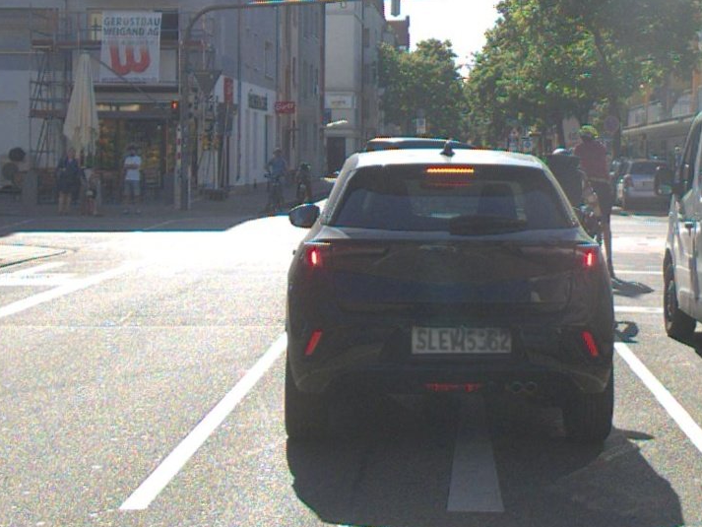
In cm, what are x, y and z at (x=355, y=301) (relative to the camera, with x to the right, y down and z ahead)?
(3, 19, 815)

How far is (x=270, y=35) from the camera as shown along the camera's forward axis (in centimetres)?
6401

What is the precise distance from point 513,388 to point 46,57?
4424cm

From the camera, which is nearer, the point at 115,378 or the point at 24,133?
the point at 115,378

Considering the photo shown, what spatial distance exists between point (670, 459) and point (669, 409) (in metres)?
1.58

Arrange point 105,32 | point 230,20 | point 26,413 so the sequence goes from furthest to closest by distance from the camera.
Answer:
1. point 230,20
2. point 105,32
3. point 26,413

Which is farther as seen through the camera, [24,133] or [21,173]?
[24,133]

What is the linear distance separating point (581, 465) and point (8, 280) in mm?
13607

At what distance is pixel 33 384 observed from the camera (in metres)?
11.0

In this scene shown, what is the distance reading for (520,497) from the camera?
714 centimetres

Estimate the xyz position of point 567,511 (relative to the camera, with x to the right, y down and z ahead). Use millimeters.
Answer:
(950, 1034, 7001)

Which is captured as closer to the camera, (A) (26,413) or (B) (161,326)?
(A) (26,413)

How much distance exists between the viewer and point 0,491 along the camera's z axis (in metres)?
7.46

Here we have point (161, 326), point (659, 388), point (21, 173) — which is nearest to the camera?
point (659, 388)

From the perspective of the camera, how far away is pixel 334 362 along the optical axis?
8.21 m

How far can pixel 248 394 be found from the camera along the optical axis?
10.3 meters

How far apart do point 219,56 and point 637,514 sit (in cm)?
4517

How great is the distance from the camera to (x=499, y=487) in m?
7.41

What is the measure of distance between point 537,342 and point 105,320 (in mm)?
7844

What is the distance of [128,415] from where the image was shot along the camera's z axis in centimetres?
956

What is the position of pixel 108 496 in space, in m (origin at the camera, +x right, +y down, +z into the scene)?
(-1.09, 1.00, 7.34)

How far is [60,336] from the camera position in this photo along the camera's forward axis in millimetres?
13845

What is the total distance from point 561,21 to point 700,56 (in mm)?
6899
